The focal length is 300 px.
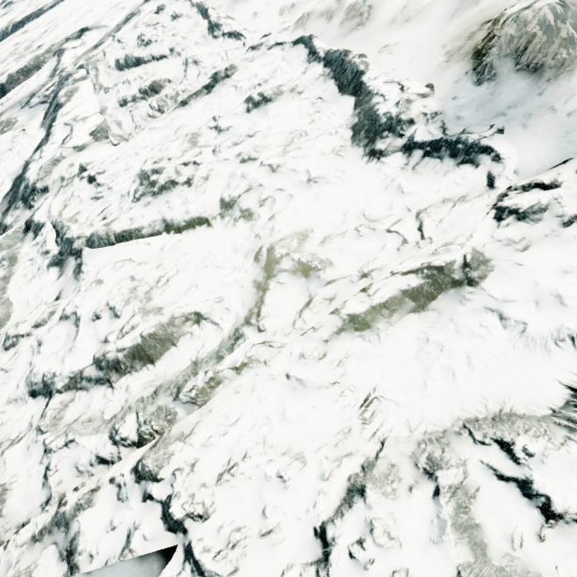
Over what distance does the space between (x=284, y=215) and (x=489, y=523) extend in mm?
3699

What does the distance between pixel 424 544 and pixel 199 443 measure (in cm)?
212

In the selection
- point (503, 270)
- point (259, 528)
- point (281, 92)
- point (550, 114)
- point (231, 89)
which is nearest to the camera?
point (259, 528)

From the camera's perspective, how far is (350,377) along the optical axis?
118 inches

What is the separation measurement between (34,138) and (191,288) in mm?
9230

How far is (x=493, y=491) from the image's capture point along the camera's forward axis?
88.0 inches

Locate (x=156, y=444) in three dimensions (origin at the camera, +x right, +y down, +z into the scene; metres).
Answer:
(-1.45, 1.70, 3.22)

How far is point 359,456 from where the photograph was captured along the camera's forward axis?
103 inches

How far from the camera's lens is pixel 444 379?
2.74 meters

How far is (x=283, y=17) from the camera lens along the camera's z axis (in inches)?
269

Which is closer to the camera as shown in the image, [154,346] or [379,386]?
[379,386]

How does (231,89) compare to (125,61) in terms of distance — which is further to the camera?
(125,61)

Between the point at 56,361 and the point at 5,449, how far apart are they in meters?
1.24

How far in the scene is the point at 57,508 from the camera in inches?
133

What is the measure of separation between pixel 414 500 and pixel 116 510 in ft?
9.66

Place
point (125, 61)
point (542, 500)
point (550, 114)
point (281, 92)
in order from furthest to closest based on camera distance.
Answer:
point (125, 61), point (281, 92), point (550, 114), point (542, 500)

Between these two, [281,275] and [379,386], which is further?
[281,275]

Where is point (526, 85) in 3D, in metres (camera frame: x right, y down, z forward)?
(2.78, -2.38, 3.56)

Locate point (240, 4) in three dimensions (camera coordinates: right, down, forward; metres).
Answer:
(-1.29, -7.63, 8.09)

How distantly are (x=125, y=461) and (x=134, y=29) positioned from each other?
43.3ft

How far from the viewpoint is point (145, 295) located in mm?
4342

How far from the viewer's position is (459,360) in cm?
277

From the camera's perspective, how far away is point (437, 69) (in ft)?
14.2
